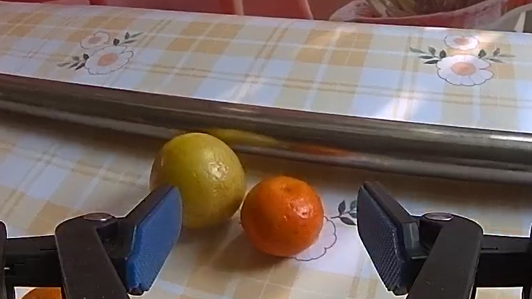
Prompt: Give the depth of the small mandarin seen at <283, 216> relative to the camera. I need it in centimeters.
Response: about 22.1cm

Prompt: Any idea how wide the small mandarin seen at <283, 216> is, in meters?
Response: about 0.038m

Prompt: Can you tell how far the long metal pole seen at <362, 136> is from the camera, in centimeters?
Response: about 25.5cm

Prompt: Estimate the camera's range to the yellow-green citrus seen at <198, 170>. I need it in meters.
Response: about 0.235m

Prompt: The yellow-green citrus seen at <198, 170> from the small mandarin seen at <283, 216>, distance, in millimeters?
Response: about 45mm

